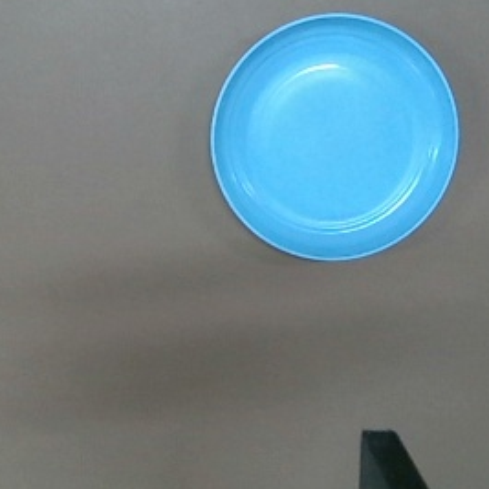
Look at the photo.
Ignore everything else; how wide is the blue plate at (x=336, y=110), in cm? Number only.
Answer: 19.6
